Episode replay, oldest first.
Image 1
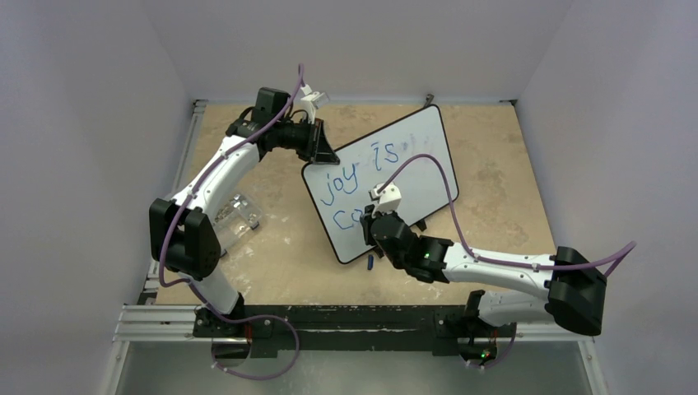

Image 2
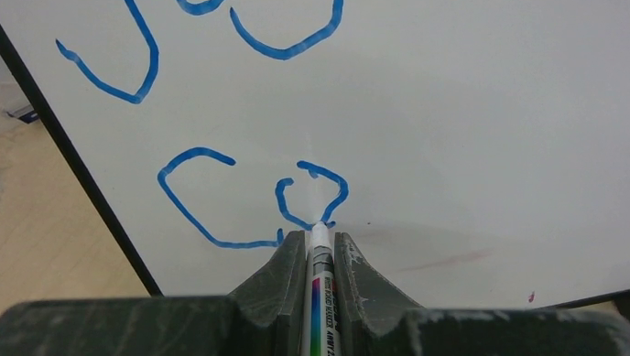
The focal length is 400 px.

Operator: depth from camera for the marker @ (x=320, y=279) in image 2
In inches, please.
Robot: 4.4 inches from the camera.
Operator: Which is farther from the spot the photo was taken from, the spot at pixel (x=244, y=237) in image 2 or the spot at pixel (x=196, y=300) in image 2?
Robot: The spot at pixel (x=244, y=237) in image 2 is farther.
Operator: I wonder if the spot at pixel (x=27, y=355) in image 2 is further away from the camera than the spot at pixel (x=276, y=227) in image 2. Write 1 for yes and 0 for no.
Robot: 0
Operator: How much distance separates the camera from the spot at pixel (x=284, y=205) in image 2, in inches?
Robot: Looks like 7.1 inches.
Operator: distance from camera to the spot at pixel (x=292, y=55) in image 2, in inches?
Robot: I'd say 5.9 inches.
